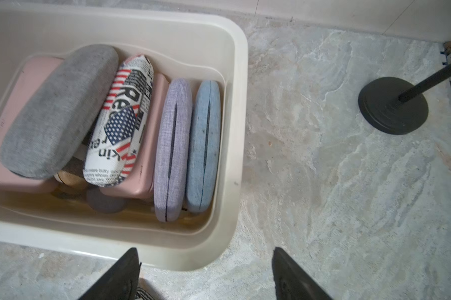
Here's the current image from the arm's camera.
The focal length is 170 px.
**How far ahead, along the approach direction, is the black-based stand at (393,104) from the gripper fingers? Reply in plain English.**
Along where the gripper points, the separation between its tips and the black-based stand at (393,104) is 266 mm.

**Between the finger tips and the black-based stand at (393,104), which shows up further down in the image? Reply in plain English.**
In the image, the finger tips appear further down.

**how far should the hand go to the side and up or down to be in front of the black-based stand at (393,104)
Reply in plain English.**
The horizontal and vertical correction to target the black-based stand at (393,104) is 354 mm right and 33 mm up.

